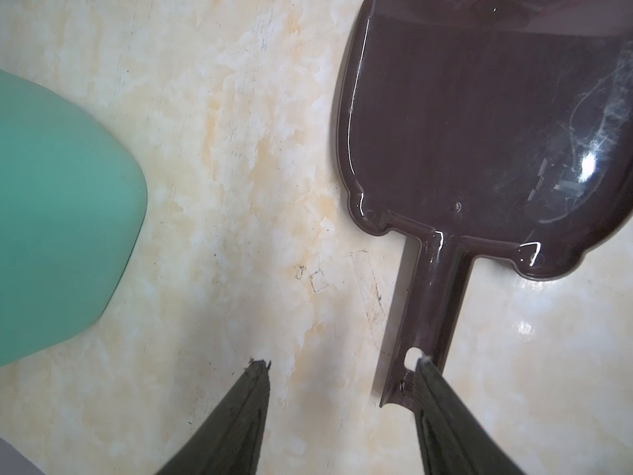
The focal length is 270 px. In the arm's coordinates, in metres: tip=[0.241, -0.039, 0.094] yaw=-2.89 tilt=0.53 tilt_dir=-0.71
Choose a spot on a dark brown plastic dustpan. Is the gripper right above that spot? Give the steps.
Dark brown plastic dustpan: pixel (508, 123)
Where the gripper would land: (376, 302)
Error right in the picture ≈ 0.077 m
Error up in the picture ≈ 0.104 m
Picture right, in the arm's axes = (cos(yaw), sin(yaw)) = (cos(-2.89), sin(-2.89)) = (-0.969, -0.249)
Picture up, in the arm's axes = (-sin(yaw), cos(yaw)) = (0.249, -0.969)
Move = error right × picture right + error up × picture up = 0.077 × (-0.969, -0.249) + 0.104 × (0.249, -0.969) = (-0.049, -0.120) m
New position = tip + move = (0.241, -0.039) + (-0.049, -0.120) = (0.192, -0.159) m
Distance to move = √((-0.049)² + (-0.120)²) = 0.130 m
Lined up (within 0.02 m)? 0.130 ≥ 0.02, so no
